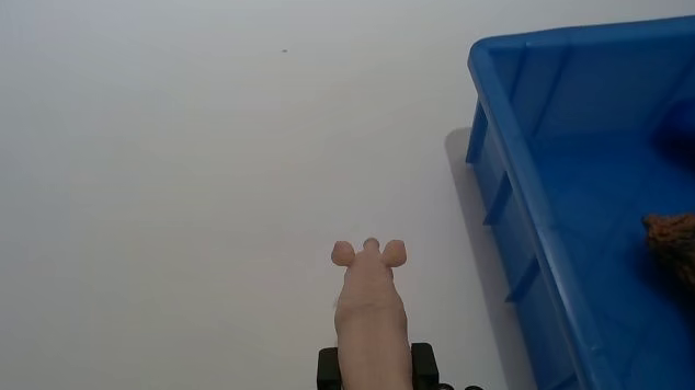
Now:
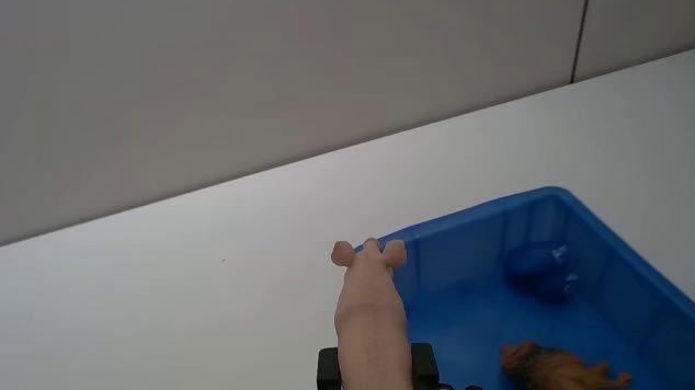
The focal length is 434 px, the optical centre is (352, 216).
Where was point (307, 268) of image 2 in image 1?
[386, 81]
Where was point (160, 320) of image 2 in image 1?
[196, 103]
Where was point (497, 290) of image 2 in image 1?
[636, 154]
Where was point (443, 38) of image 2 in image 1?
out of view
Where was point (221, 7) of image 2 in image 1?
out of view
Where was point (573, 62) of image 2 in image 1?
out of view
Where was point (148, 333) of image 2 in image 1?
[180, 114]
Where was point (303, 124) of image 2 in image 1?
out of view
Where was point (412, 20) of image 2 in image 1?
out of view
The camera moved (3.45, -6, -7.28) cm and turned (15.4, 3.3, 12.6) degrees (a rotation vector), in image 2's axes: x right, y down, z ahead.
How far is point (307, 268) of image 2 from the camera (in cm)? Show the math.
In image 1: (386, 81)
Lens distortion: small
With the camera's turn undone = (386, 81) rotated by (-15.4, -3.3, -12.6) degrees = (344, 200)
Shift in y = 200 - 268 = -68 px
Pixels from centre = 200 - 216 = -16 px
Depth = (focal length * move down - pixels from centre * move ahead) / shift = (434 * (-6) - (-16) * (-7.28)) / (-68) = (-2604 - 116.48) / (-68) = -2720.48 / (-68) = 40.0 cm
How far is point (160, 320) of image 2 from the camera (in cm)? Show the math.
In image 1: (196, 103)
Lens distortion: small
With the camera's turn undone = (196, 103) rotated by (-15.4, -3.3, -12.6) degrees = (163, 259)
Shift in y = 259 - 320 = -61 px
Pixels from centre = 259 - 216 = 43 px
Depth = (focal length * move down - pixels from centre * move ahead) / shift = (434 * (-6) - 43 * (-7.28)) / (-61) = (-2604 - (-313.04)) / (-61) = -2290.96 / (-61) = 37.6 cm
